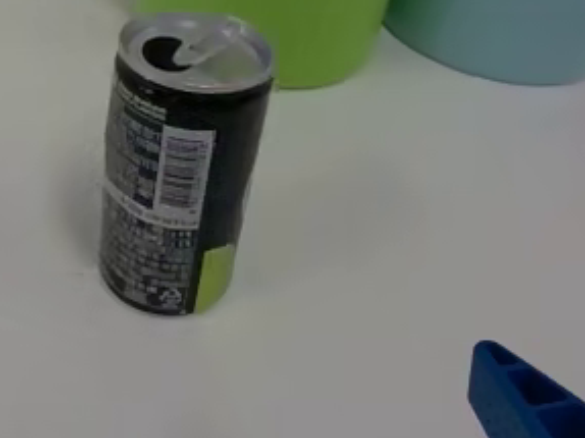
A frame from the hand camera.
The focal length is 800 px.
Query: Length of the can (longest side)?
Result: 11.0cm
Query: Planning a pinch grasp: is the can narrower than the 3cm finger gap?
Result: No
